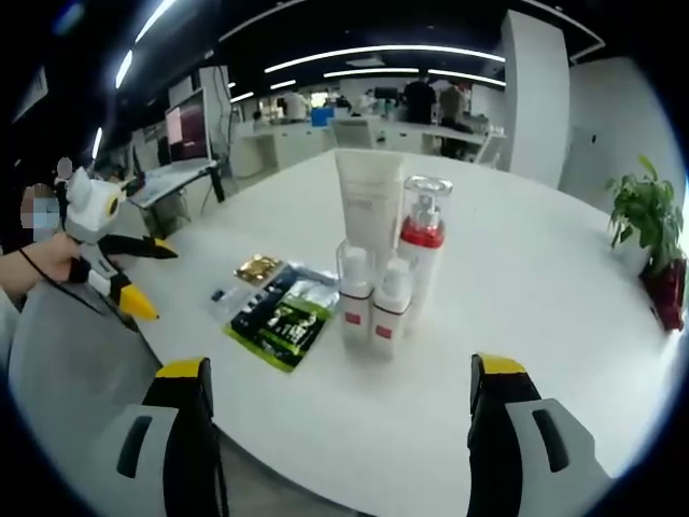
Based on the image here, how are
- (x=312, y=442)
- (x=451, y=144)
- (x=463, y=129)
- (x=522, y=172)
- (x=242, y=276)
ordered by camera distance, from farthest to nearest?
(x=451, y=144) > (x=463, y=129) > (x=522, y=172) > (x=242, y=276) > (x=312, y=442)

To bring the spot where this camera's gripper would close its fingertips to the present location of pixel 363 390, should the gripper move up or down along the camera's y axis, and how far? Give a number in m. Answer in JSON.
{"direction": "down", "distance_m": 0.074}

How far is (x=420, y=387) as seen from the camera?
0.634 feet

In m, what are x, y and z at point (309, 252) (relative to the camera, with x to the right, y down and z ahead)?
(-0.054, -0.012, 0.391)

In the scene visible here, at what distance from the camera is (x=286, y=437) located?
0.16 metres

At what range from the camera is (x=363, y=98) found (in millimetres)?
4029

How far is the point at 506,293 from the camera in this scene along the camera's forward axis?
27.5 cm

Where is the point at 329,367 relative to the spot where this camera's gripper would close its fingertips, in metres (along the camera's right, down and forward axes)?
(-0.023, 0.059, 0.094)

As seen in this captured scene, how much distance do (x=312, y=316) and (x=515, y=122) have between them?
288.3 cm

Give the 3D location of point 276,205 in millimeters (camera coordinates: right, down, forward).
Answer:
(-170, -143, 574)

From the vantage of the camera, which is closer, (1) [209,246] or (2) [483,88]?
(1) [209,246]

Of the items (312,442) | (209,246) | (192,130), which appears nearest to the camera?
(312,442)

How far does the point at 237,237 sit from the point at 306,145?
2.46 metres

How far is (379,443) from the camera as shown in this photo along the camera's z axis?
152 millimetres

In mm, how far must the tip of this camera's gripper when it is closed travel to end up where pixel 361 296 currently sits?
66

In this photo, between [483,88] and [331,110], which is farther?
[483,88]

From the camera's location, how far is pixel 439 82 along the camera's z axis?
10.757 ft

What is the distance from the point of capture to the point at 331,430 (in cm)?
16.6

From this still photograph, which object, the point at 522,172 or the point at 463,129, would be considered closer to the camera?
the point at 522,172

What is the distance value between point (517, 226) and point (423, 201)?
17.28 inches

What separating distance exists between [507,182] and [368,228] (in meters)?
0.84

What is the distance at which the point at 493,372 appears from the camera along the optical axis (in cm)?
7.2

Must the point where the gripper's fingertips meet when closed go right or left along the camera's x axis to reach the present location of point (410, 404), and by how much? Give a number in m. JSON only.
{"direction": "right", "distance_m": 0.056}

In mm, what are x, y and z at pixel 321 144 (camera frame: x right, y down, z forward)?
(-223, -1326, 2405)

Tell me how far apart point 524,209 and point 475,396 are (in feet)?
2.22

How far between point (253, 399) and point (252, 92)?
5.47 m

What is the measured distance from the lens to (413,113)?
3.40 m
